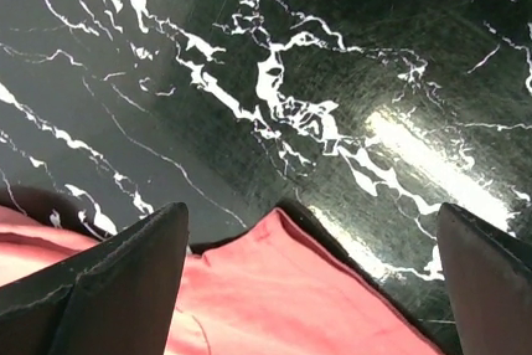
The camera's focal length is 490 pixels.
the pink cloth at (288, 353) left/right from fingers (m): left by 0.016
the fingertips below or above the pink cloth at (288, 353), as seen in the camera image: above
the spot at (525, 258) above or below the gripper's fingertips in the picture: below
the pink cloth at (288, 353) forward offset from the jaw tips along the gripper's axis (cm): 2.1
